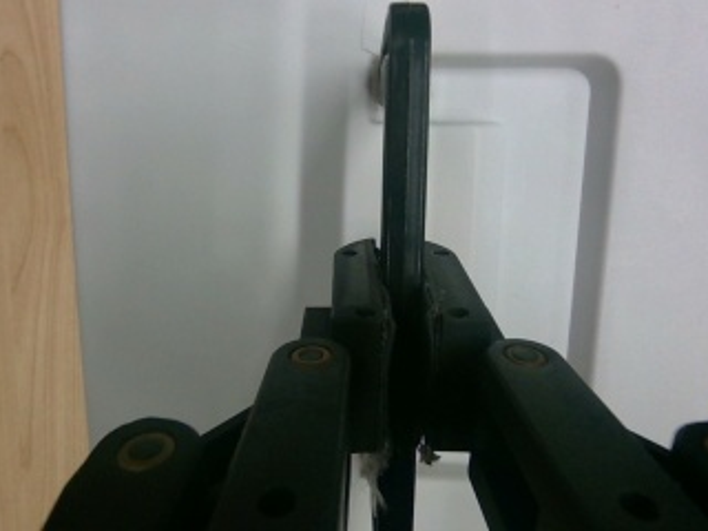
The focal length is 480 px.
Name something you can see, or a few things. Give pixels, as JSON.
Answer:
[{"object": "handle", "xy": [405, 167]}, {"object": "white lid", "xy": [209, 222]}]

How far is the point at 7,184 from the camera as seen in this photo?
274 millimetres

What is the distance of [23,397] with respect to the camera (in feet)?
0.97

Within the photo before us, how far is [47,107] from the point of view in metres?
0.27

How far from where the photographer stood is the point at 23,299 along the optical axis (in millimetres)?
284

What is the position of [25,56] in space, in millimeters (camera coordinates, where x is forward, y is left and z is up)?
(265, 186, 119)

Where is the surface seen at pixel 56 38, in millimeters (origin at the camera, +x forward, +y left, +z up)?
(264, 168, 128)

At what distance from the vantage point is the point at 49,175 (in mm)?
274

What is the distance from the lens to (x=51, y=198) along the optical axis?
0.905 ft

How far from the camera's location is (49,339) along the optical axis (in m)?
0.29

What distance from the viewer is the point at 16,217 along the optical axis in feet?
0.91
